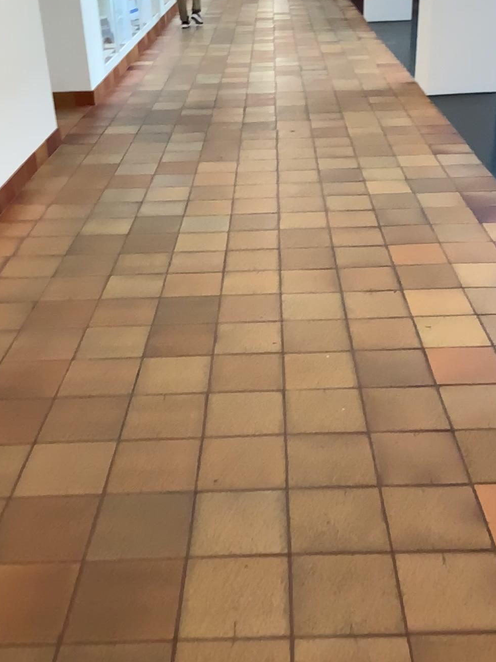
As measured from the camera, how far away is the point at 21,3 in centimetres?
480

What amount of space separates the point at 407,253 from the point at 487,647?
2158 millimetres

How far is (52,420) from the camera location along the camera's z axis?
258 centimetres

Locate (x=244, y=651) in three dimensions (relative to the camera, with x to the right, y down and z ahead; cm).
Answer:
(0, 68, 177)

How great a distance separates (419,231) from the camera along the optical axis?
3.87 meters

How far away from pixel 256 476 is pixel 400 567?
50 cm

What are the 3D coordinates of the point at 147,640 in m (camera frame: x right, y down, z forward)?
(-0.22, 0.67, 1.81)

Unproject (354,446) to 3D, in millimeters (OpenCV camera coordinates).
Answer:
(316, 340, 2391)

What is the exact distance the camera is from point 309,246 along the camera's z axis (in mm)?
3750

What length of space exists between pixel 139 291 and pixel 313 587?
176cm

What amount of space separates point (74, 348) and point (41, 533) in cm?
97

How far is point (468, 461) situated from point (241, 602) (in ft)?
2.63

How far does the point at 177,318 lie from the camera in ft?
10.4

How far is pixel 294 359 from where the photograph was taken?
9.34 ft

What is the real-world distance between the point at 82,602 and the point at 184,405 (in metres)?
0.83

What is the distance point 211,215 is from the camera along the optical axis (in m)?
4.15

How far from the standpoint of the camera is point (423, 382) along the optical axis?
8.80ft

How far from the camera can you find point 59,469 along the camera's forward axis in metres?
2.36
